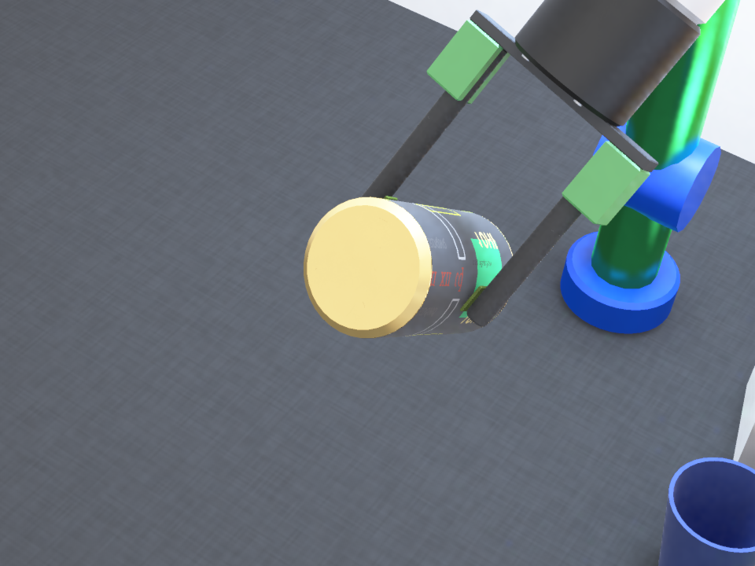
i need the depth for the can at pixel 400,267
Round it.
roughly 0.67 metres
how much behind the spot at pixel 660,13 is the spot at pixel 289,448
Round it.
roughly 0.40 metres
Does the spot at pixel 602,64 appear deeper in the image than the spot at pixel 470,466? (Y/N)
N
